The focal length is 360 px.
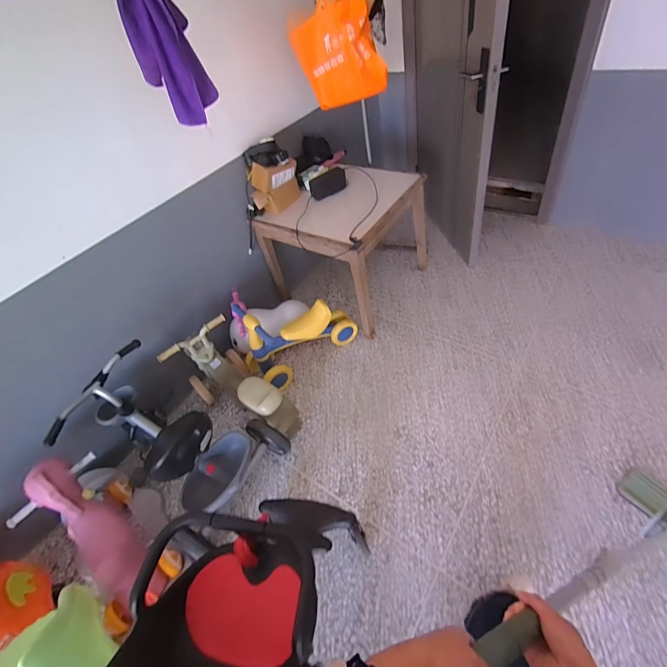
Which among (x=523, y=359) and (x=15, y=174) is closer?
(x=15, y=174)

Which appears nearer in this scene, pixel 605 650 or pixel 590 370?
pixel 605 650

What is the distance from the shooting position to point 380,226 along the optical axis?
60.71 inches

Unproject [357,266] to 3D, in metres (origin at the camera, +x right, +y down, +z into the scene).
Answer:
(0.103, -0.292, 1.526)

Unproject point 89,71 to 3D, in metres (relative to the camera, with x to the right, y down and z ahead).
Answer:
(-0.836, -0.903, 1.214)

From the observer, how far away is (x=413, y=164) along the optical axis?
252.2 cm

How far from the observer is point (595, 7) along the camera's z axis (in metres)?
1.464

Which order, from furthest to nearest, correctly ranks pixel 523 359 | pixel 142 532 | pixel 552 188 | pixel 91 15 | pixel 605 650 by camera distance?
pixel 552 188
pixel 523 359
pixel 142 532
pixel 91 15
pixel 605 650

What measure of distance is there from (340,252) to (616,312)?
1.395 m

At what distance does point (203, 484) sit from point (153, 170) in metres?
1.259

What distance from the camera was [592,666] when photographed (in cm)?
44.4

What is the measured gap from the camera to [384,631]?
1.164 m

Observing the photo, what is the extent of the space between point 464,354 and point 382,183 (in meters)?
0.924

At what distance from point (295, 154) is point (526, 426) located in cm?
172.7

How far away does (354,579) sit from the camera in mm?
1255

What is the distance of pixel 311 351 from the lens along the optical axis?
75.67 inches

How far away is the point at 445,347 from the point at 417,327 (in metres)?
0.190

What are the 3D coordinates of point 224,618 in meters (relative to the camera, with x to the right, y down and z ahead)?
(-0.242, 0.634, 0.869)

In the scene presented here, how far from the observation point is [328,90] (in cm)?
150.6

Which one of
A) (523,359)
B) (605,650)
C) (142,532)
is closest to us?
(605,650)

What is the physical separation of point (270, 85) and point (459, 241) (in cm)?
132.3

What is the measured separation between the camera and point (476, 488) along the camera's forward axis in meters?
1.360

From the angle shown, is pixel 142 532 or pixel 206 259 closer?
pixel 142 532
